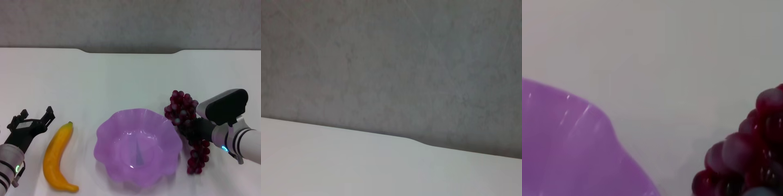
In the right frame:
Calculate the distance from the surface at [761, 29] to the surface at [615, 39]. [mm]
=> 143 millimeters
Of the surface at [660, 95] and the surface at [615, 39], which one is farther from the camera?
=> the surface at [615, 39]
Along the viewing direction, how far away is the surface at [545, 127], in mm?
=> 229 millimeters
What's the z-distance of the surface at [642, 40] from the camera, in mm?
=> 368 millimeters
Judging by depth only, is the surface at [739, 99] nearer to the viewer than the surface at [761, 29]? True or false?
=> true
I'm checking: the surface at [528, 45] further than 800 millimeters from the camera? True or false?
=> false
